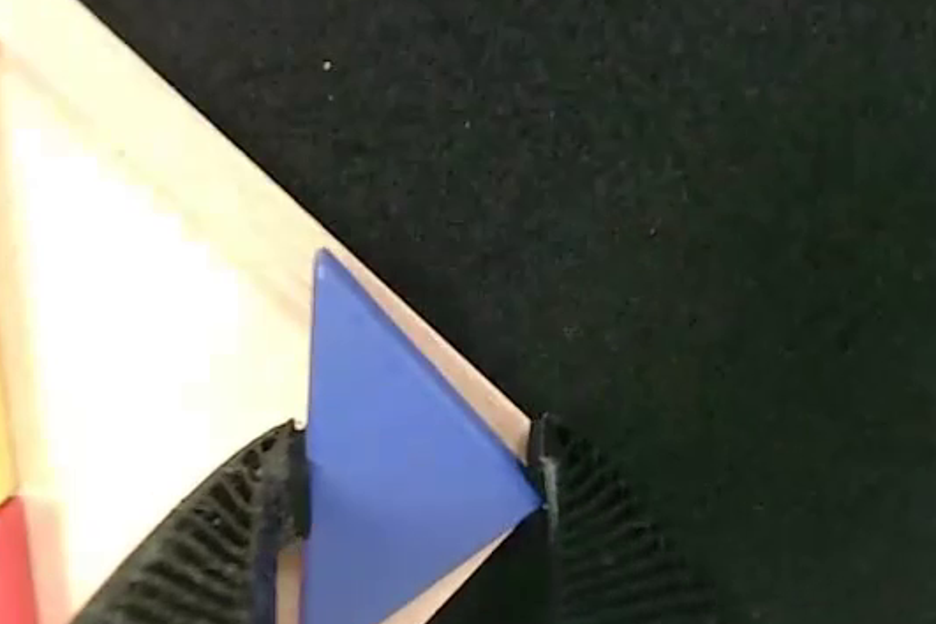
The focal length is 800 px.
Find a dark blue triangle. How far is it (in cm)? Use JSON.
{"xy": [383, 453], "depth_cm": 11.7}
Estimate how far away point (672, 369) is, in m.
0.140
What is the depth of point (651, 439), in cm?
14.2
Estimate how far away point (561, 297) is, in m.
0.133
